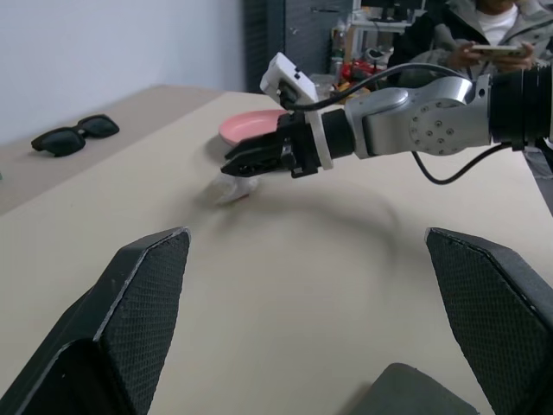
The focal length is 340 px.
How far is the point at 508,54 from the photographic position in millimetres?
955

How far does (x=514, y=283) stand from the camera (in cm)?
6.7

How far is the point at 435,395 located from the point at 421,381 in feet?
0.033

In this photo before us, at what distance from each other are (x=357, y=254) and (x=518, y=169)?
327 mm

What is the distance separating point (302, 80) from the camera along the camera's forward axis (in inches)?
12.17

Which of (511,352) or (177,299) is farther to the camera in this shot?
(177,299)

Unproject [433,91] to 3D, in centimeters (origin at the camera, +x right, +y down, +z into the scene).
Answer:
(13.8, -10.4, 29.2)

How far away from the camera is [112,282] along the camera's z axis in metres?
0.067

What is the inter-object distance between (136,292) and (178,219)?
0.318 m

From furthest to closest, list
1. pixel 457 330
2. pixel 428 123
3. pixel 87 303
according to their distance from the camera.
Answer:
1. pixel 428 123
2. pixel 457 330
3. pixel 87 303

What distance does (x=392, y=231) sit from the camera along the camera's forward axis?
35.7 centimetres

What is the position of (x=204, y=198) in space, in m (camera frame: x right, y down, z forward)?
(-0.086, -0.014, 0.411)

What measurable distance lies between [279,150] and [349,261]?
0.419 feet

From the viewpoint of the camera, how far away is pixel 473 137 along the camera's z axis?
28.7 centimetres

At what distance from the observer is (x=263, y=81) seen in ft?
1.010

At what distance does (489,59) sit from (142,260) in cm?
120.7

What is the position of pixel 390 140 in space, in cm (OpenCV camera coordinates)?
(10.9, -6.6, 31.8)

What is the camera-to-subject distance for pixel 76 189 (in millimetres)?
434

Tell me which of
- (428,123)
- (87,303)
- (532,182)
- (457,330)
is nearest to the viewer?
(87,303)

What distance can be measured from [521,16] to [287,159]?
3.970 ft

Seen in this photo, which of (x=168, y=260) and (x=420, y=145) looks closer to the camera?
(x=168, y=260)

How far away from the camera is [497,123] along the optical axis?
0.275 m

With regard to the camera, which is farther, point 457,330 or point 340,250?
point 340,250
